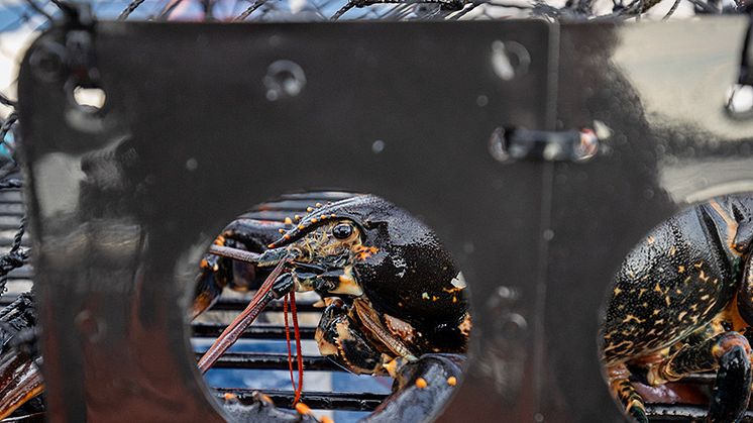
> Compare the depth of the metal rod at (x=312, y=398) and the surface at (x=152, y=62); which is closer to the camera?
the surface at (x=152, y=62)
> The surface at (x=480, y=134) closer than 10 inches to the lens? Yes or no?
yes
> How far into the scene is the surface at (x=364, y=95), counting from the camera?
6.4 inches
